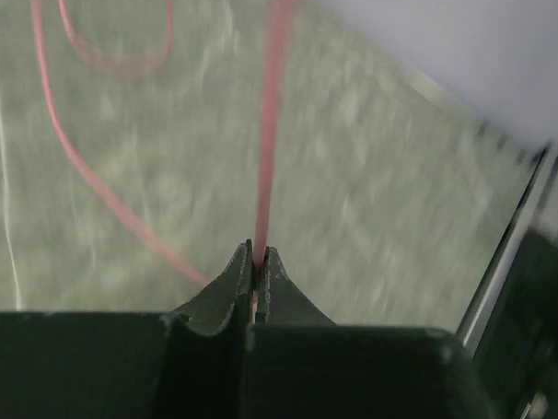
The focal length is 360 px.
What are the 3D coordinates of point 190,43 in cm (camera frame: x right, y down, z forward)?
(-8.6, -16.1, 34.7)

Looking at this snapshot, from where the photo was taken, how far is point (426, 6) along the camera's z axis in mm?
479

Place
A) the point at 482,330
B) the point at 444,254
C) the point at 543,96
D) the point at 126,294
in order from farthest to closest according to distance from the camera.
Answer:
the point at 543,96
the point at 444,254
the point at 482,330
the point at 126,294

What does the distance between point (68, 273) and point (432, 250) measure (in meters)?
0.255

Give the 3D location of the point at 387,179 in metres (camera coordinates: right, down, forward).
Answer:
(0.096, -0.027, 0.322)

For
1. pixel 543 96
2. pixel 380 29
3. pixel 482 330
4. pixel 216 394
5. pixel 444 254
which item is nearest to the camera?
pixel 216 394

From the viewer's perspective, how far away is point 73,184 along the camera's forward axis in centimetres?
22.3

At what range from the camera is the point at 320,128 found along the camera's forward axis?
13.14 inches

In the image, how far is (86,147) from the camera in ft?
0.794

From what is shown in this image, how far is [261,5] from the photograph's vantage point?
43.6cm

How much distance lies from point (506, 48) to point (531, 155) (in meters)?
0.141

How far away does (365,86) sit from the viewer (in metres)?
0.402

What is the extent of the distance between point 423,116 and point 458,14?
0.172 metres

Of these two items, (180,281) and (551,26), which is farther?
(551,26)

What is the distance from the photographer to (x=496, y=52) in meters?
0.455

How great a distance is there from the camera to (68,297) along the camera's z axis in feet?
0.609

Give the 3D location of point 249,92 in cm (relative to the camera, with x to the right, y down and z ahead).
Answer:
(-2.7, -10.8, 33.1)

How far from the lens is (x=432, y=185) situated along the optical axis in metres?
0.337

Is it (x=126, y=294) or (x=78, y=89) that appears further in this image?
(x=78, y=89)

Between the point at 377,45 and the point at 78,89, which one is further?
the point at 377,45

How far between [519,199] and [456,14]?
259mm

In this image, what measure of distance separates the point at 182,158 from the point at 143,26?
169 millimetres

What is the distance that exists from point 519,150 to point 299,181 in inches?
14.48
